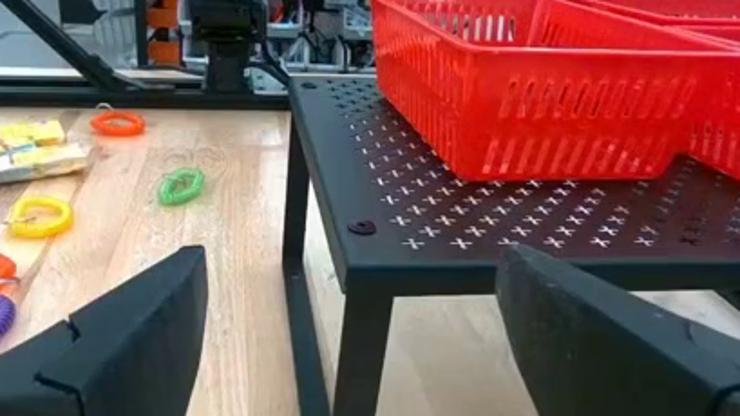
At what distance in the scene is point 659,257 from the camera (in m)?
0.202

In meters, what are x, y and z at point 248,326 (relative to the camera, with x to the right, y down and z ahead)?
(-0.075, 0.072, 0.356)

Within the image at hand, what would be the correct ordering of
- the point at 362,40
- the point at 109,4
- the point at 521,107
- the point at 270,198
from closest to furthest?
1. the point at 521,107
2. the point at 270,198
3. the point at 362,40
4. the point at 109,4

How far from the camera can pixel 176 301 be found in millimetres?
84

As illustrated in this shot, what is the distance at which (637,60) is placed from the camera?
21.6 cm

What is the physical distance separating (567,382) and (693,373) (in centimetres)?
2.4

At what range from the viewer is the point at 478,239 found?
201 millimetres

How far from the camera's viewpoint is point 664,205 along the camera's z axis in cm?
23.8

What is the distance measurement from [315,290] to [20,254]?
212 mm

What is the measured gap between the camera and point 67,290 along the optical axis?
1.188 ft

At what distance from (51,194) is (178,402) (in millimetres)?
458

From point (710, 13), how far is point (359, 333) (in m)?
0.351

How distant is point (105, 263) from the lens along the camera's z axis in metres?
0.394

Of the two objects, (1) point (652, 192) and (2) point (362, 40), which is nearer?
(1) point (652, 192)

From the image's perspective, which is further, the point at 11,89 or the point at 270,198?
the point at 11,89

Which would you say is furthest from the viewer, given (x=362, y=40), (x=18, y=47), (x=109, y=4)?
(x=18, y=47)

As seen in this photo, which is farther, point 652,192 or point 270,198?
point 270,198

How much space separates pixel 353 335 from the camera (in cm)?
19.3

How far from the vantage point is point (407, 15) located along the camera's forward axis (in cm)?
25.5

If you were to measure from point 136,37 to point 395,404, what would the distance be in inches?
108.19

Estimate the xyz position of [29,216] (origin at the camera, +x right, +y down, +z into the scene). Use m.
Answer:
(-0.271, 0.007, 0.436)

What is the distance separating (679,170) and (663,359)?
0.227 meters

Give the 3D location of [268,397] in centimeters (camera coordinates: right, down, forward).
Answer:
(-5.4, 9.8, 30.8)
